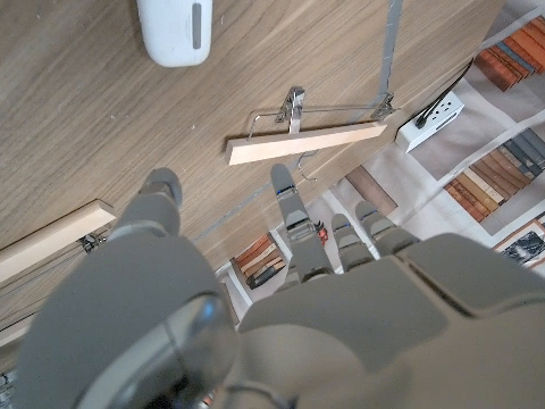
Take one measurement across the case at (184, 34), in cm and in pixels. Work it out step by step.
Actual span: about 4.2 cm
Opposite edges: (142, 34), (210, 34)
Apparent span = 210 - 142 = 68 px
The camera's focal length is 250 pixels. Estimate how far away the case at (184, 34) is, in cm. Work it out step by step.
Depth = focal length * actual span / apparent span = 250 * 4.2 / 68 = 15.4 cm
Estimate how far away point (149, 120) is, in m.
0.227
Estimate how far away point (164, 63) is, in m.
0.173
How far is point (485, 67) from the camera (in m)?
0.567
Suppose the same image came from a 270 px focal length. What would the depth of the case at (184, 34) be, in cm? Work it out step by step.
Depth = focal length * actual span / apparent span = 270 * 4.2 / 68 = 16.7 cm
